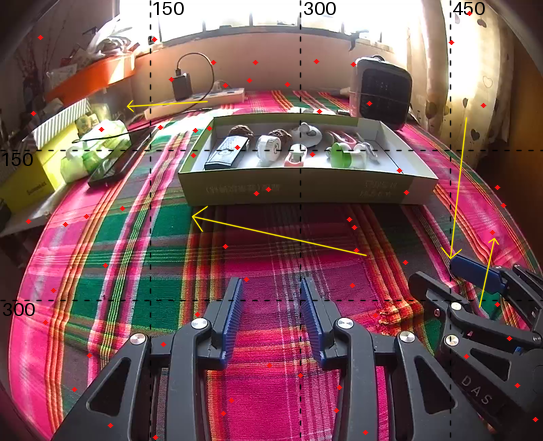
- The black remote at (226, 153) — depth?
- 19.1 cm
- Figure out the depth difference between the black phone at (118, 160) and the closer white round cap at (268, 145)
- 6.5 cm
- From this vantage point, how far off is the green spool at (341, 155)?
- 18.2 cm
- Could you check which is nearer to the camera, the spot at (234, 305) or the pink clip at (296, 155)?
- The spot at (234, 305)
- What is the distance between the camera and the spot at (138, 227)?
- 16.4 cm
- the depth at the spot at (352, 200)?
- 17.4 cm
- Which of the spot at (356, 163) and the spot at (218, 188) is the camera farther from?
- The spot at (356, 163)
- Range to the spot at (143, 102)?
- 48.0 cm
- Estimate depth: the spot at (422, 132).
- 35.4 cm
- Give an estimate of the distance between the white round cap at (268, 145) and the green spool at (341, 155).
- 7.4 cm
